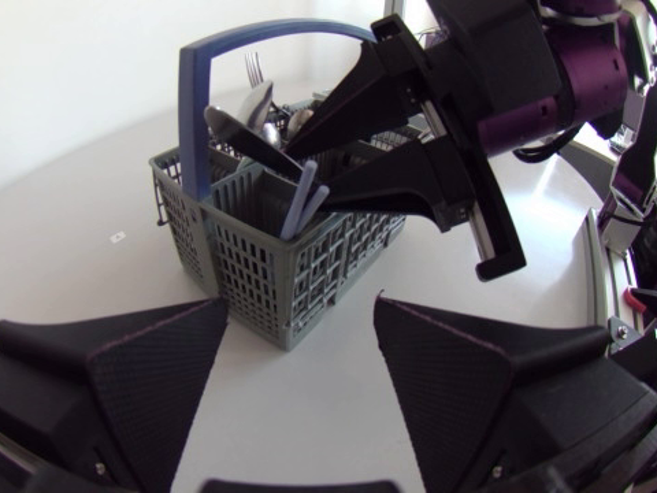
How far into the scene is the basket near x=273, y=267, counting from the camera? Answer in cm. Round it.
17 centimeters.
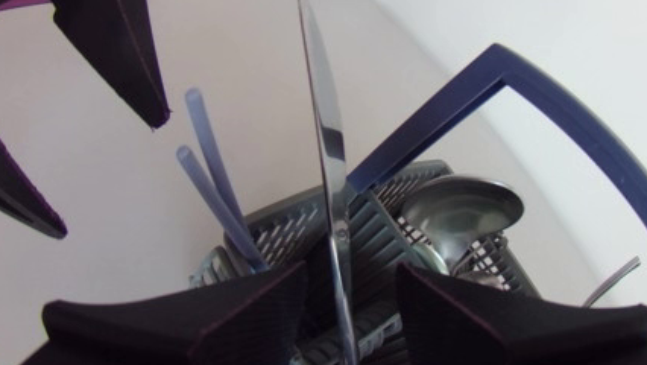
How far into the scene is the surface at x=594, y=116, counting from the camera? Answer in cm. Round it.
8 centimeters.
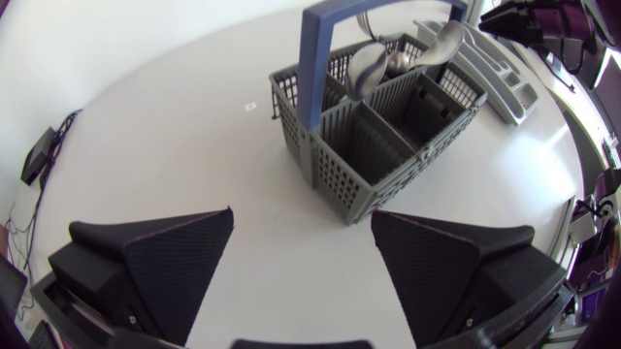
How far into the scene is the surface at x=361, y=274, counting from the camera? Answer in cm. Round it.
21 centimeters.
